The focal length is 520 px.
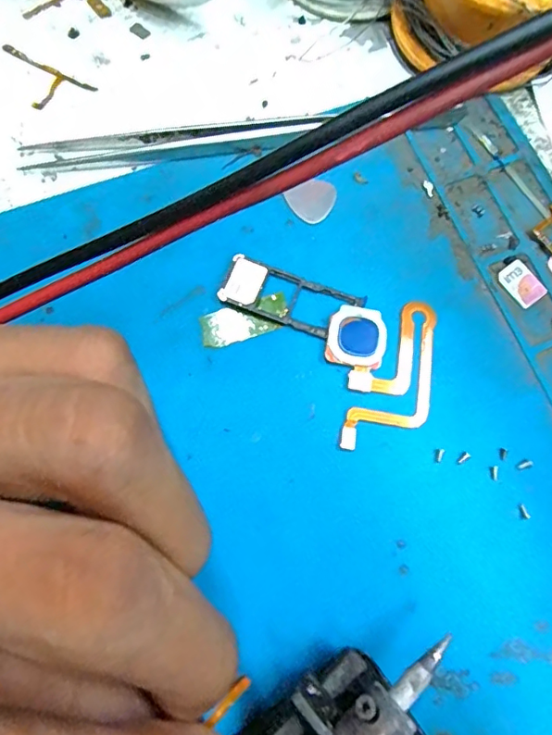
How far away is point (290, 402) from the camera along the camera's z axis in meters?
0.136

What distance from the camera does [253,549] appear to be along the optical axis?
127mm

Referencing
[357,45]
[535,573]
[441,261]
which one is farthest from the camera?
[357,45]

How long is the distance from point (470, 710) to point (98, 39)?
0.719ft

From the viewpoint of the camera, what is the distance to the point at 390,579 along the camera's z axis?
0.124 meters

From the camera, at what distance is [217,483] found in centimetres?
13.0

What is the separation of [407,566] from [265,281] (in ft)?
0.267

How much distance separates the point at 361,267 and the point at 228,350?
45mm

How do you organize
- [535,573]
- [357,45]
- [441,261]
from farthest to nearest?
[357,45] → [441,261] → [535,573]

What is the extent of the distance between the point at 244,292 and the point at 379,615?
0.087 metres

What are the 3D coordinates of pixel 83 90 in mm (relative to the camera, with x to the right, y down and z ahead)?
(-61, -88, 165)

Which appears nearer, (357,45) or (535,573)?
(535,573)

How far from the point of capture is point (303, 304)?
14.2 cm

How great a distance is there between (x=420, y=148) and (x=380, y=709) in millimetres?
145

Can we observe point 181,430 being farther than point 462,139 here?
No

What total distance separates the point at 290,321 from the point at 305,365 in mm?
13

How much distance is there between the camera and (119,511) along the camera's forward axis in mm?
66

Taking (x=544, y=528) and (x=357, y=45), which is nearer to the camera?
(x=544, y=528)

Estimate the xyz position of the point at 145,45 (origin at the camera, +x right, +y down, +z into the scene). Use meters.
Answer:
(-0.043, -0.107, 0.171)

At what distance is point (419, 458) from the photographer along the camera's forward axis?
0.430 feet

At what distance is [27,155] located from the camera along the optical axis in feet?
0.512

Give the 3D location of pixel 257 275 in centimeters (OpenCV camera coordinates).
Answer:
(-0.5, -2.5, 14.2)

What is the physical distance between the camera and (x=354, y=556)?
126 millimetres
